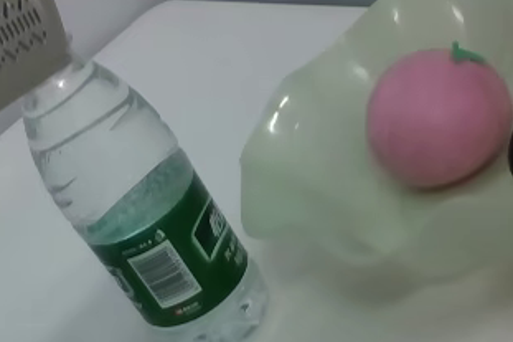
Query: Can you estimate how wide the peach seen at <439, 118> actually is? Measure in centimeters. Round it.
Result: 6
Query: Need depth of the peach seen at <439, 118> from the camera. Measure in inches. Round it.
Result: 17
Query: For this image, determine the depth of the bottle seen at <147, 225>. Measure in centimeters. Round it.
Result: 43
